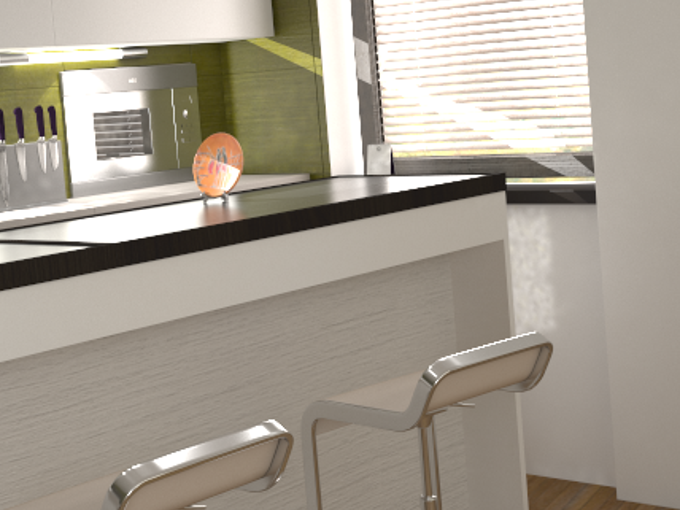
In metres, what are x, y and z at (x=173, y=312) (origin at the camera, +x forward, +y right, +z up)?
(3.19, -0.37, -0.13)

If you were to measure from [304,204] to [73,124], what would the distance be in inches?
70.5

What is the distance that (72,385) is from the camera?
3244mm

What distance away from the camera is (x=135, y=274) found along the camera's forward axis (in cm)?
311

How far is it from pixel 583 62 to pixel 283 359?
1.74m

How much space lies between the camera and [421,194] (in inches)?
151

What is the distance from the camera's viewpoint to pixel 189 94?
5.62 meters

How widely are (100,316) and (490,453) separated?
5.42 feet

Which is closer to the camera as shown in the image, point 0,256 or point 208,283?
point 0,256

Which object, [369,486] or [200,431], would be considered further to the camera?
[369,486]

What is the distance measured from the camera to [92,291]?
302 cm

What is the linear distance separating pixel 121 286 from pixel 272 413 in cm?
80

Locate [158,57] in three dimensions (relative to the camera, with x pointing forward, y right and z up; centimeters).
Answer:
(551, -71, 77)

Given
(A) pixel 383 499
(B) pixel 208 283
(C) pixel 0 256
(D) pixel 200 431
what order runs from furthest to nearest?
(A) pixel 383 499 → (D) pixel 200 431 → (B) pixel 208 283 → (C) pixel 0 256

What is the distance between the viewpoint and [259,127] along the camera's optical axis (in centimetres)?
566

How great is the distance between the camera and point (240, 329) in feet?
11.9

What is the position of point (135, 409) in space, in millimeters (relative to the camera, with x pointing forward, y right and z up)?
(3385, -485, -364)

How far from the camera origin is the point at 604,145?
177 inches

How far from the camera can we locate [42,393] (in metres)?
3.18

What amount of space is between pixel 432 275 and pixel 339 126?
1395 millimetres

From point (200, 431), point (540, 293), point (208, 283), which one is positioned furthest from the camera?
point (540, 293)

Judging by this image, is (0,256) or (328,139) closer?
(0,256)

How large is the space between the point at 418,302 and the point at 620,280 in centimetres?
76
